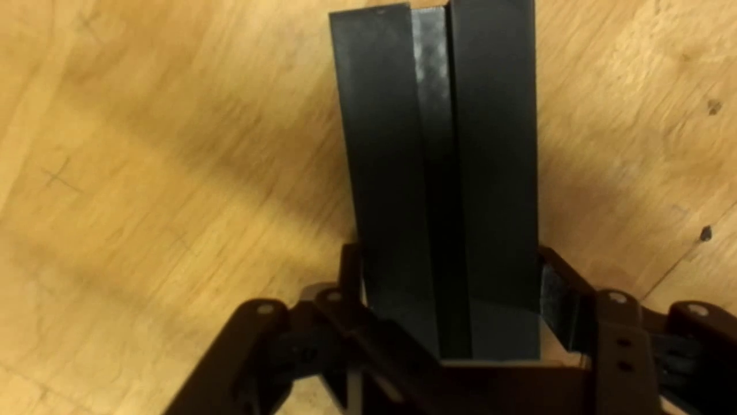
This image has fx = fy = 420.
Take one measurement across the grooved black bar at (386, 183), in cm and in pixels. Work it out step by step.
Real span: about 2.5 cm
Endpoints: (352, 187), (423, 179)
Span in the image = sqrt((423 - 352)^2 + (187 - 179)^2) = 71 px
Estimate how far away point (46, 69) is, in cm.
15.0
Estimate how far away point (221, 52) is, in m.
0.148
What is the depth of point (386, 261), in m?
0.155
